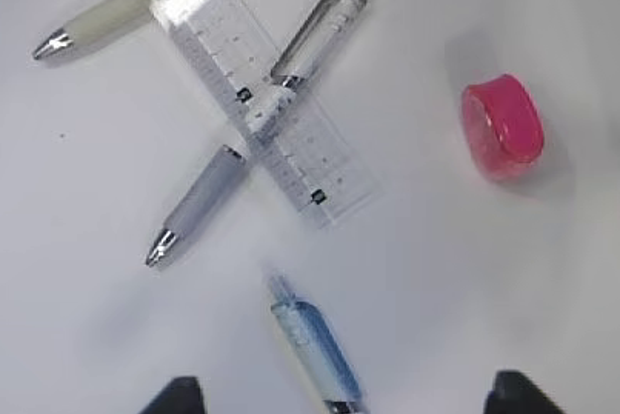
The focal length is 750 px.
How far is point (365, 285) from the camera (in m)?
0.31
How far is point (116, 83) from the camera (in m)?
0.30
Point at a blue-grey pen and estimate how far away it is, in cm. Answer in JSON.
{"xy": [300, 319], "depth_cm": 29.4}
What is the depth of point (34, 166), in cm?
29.7
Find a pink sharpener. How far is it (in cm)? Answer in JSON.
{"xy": [502, 120], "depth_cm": 28.4}
